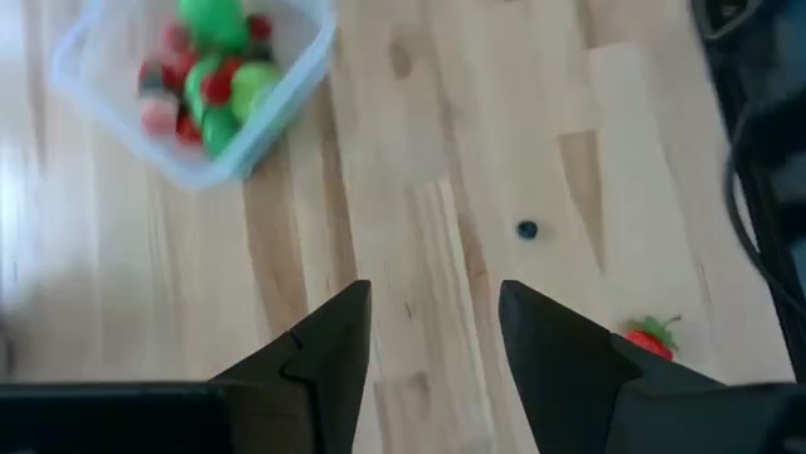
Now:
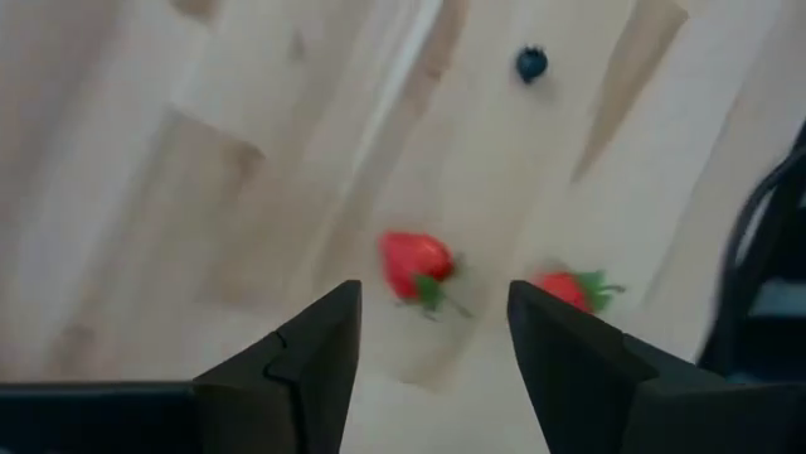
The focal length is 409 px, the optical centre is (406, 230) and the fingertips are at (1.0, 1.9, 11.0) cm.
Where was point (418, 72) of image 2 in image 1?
[471, 277]
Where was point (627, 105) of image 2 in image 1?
[600, 206]
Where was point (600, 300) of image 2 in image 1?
[666, 342]
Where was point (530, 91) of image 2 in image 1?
[538, 242]
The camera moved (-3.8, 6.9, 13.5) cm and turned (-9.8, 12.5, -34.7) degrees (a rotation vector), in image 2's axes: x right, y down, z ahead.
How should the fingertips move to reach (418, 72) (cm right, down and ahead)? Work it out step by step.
In image 1: (471, 277)
Lens distortion: small
Without the rotation = (471, 277) rotated by (9.8, -12.5, 34.7) degrees = (369, 213)
Parallax in y = 213 − 72 = 141 px
Pixels from centre = 213 − 230 = -17 px
Depth = (focal length × move down − pixels from centre × move ahead) ÷ parallax = (409 × 6.9 − (-17) × 13.5) ÷ 141 = (2822.1 − (-229.5)) ÷ 141 = 3051.6 ÷ 141 = 21.6 cm
Right of the camera = (x − centre x) × depth ÷ focal length = (418 − 406) × 21.6 ÷ 409 = 0.6 cm
Down from the camera = (y − centre y) × depth ÷ focal length = (72 − 230) × 21.6 ÷ 409 = -8.3 cm
Offset = (right, down, depth) − fingertips = (0.6, -8.3, 21.6) − (1.0, 1.9, 11.0) = (-0.4, -10.2, 10.6) cm
Between the fingers? no
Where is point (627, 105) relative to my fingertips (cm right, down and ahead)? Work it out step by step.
In image 1: (600, 206)
Lens distortion: small
Without the rotation = (600, 206) rotated by (9.8, -12.5, 34.7) degrees = (505, 226)
Parallax in x = 505 − 627 = -122 px
Pixels from centre = 505 − 406 = 99 px
Depth = (focal length × move right − pixels from centre × move ahead) ÷ parallax = (409 × (-3.8) − 99 × 13.5) ÷ (-122) = (-1554.2 − 1336.5) ÷ (-122) = -2890.7 ÷ (-122) = 23.7 cm
Right of the camera ≈ 13.0 cm
Down from the camera ≈ -7.3 cm
Offset = (right, down, depth) − fingertips = (13.0, -7.3, 23.7) − (1.0, 1.9, 11.0) = (12.0, -9.2, 12.7) cm
Between the fingers? no
